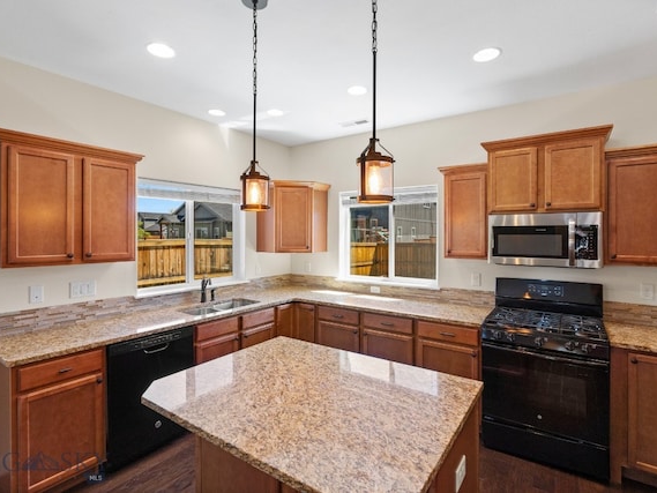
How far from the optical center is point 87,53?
240 cm

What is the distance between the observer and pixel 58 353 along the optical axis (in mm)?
2148

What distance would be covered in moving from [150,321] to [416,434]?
7.69 ft

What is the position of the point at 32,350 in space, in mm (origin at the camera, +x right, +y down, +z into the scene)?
(-1746, 615, 2154)

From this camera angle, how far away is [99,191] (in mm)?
2649

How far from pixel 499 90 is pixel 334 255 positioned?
8.06 feet

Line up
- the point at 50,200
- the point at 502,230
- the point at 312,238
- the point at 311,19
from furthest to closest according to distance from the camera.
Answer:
the point at 312,238 → the point at 502,230 → the point at 50,200 → the point at 311,19

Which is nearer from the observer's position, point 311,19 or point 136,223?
point 311,19

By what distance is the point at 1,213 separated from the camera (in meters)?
2.24

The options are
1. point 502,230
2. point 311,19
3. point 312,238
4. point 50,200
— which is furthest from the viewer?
point 312,238

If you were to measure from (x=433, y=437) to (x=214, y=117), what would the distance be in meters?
3.44

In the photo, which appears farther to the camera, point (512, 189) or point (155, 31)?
point (512, 189)

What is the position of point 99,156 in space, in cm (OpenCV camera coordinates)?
(-167, -66, 264)

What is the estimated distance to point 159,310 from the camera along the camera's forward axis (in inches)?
128

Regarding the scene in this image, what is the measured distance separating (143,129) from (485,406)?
3.65m

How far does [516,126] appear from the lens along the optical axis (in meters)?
3.17

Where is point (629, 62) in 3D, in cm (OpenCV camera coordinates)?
(208, -127, 240)

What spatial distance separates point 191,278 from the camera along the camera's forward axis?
3754 millimetres

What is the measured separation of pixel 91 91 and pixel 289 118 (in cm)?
166

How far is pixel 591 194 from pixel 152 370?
340 cm

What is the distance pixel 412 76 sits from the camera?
268cm

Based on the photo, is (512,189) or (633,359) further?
(512,189)

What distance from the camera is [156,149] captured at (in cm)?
332
